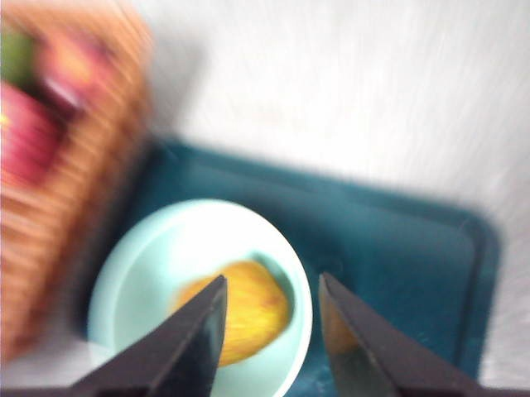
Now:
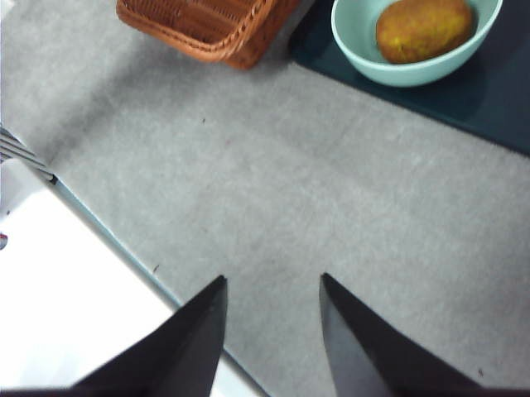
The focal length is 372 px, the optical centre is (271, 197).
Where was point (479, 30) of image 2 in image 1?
[297, 319]
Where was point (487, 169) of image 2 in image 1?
out of view
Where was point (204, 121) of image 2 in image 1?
out of view
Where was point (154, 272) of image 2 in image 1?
out of view
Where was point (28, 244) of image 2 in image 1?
out of view
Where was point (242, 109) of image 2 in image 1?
out of view
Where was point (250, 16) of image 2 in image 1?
out of view
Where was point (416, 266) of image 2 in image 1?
out of view
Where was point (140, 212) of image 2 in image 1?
out of view
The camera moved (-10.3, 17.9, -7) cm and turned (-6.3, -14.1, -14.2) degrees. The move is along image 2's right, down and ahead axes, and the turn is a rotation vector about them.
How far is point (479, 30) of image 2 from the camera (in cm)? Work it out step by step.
Match in image 1: (297, 319)
Lens distortion: small
Corrected for the turn = (297, 319) rotated by (6.3, 14.1, 14.2) degrees = (363, 293)
Disparity in y = 293 - 30 = 263 px
Pixels from centre = 293 - 197 = 96 px
Depth = (focal length × move down - pixels from centre × move ahead) / disparity = (372 × 17.9 - 96 × (-7)) / 263 = (6658.8 - (-672)) / 263 = 7330.8 / 263 = 27.9 cm
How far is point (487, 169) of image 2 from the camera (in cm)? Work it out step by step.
Match in image 1: out of view, so can't triangulate
Depth by eye ≈ 27.7 cm
